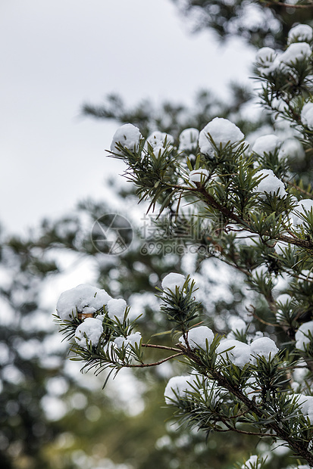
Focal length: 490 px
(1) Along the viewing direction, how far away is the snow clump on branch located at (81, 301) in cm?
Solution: 60.4 centimeters
